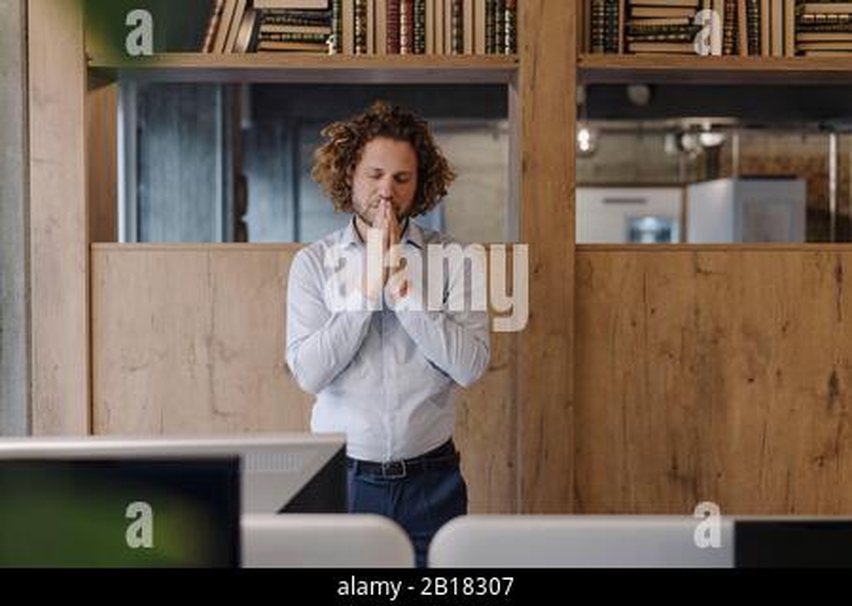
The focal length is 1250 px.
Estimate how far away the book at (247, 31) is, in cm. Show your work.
Opposite edges: (254, 9), (243, 53)
Actual span ≈ 13.2 cm
Span in pixels = sqrt((254 - 243)^2 + (53 - 9)^2) = 45 px
Depth = focal length * actual span / span in pixels = 1250 * 13.2 / 45 = 366.7 cm
